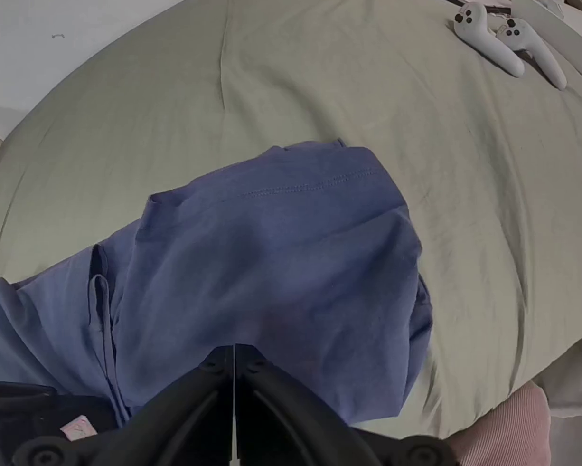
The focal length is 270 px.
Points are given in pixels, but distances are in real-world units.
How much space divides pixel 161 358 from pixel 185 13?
2.668 feet

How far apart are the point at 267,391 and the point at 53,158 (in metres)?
0.534

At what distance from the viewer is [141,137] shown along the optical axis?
0.284m

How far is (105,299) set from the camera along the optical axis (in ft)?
0.630

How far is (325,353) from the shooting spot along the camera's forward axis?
13.9 centimetres

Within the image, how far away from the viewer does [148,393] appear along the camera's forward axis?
147 millimetres

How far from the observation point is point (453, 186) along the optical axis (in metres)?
0.180

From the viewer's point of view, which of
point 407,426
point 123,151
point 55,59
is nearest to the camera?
point 407,426

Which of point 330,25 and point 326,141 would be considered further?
point 330,25

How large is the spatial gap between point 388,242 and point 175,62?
0.438 meters

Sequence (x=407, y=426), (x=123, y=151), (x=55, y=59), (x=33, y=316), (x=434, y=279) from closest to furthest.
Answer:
1. (x=407, y=426)
2. (x=434, y=279)
3. (x=33, y=316)
4. (x=123, y=151)
5. (x=55, y=59)

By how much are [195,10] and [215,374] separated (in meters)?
0.810

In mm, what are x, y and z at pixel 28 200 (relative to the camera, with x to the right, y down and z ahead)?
(-449, -62, 311)

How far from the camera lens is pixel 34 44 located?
50.9cm

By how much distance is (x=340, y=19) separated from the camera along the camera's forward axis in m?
0.325

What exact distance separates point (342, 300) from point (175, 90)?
0.345 m

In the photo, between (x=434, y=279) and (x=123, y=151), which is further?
(x=123, y=151)

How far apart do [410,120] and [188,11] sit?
718 mm

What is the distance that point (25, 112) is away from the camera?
68.3 cm

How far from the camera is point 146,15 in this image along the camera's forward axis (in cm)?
66.8

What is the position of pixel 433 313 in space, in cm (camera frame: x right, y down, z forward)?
(8.8, 4.6, 14.6)

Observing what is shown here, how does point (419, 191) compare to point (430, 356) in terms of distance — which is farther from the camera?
point (419, 191)

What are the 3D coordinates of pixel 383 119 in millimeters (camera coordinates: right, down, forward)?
(85, -98, 219)
